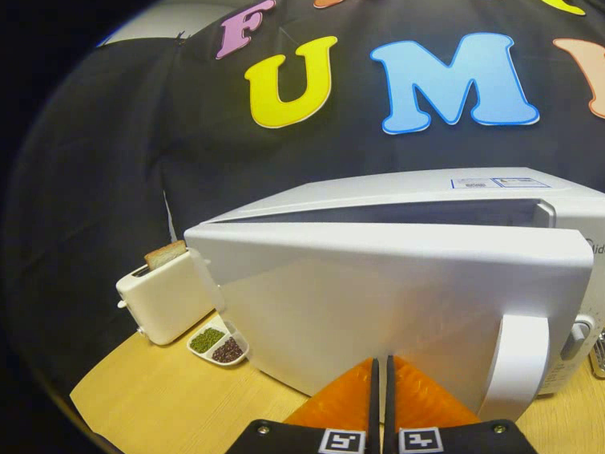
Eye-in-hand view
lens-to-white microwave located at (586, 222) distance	7.8 centimeters
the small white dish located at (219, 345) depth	41.7 centimeters
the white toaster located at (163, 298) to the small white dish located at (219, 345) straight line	15.9 centimeters
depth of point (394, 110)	52.3 centimeters
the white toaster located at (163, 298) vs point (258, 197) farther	point (258, 197)
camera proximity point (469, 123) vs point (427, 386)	point (427, 386)
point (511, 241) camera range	7.7 centimeters
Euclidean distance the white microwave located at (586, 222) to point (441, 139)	47.8 centimeters
